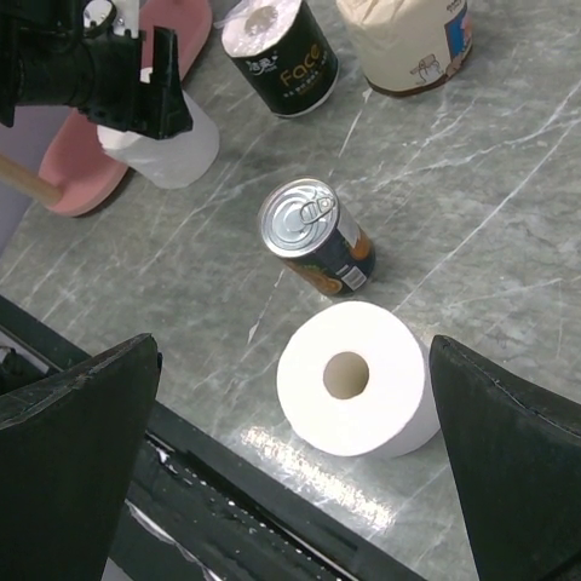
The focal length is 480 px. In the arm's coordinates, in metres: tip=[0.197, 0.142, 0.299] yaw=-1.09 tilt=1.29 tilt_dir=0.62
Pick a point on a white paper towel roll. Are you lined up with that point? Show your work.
White paper towel roll: at (352, 375)
Going straight down, the gripper lands at: (456, 428)
Error right in the image ≈ -0.056 m
Error up in the image ≈ 0.033 m
Image right, in the arm's axes = (cos(yaw), sin(yaw)) = (cos(-1.09), sin(-1.09)) = (0.462, -0.887)
Image up, in the arm's axes = (-sin(yaw), cos(yaw)) = (0.887, 0.462)
Move = error right × image right + error up × image up = -0.056 × (0.462, -0.887) + 0.033 × (0.887, 0.462) = (0.003, 0.065) m
Goal = tip + move = (0.197, 0.142) + (0.003, 0.065) = (0.200, 0.207) m
Distance to move = √(0.003² + 0.065²) = 0.065 m
Lined up (within 0.02 m)? 0.065 ≥ 0.02, so no
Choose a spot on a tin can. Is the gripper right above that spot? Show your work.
Tin can: at (309, 230)
Going straight down, the gripper lands at: (456, 428)
Error right in the image ≈ -0.082 m
Error up in the image ≈ 0.149 m
Image right, in the arm's axes = (cos(yaw), sin(yaw)) = (cos(-1.09), sin(-1.09)) = (0.462, -0.887)
Image up, in the arm's axes = (-sin(yaw), cos(yaw)) = (0.887, 0.462)
Move = error right × image right + error up × image up = -0.082 × (0.462, -0.887) + 0.149 × (0.887, 0.462) = (0.094, 0.142) m
Goal = tip + move = (0.197, 0.142) + (0.094, 0.142) = (0.291, 0.284) m
Distance to move = √(0.094² + 0.142²) = 0.170 m
Lined up (within 0.02 m)? 0.170 ≥ 0.02, so no
